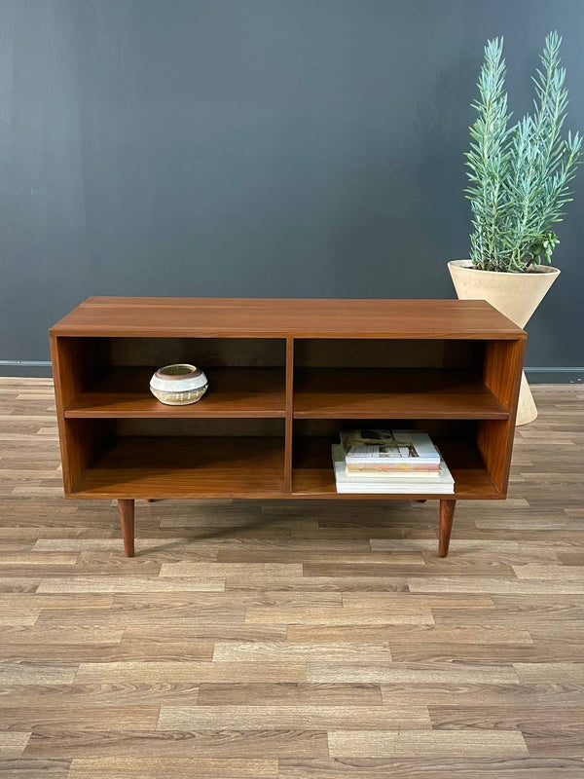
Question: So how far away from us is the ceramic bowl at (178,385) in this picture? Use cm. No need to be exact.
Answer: ~236 cm

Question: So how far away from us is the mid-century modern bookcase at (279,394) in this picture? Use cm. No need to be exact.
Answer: ~244 cm

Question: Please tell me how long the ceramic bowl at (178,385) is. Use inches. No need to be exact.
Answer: ~5 in

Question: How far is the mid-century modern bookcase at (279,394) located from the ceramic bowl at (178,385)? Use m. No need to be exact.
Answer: ~0.25 m

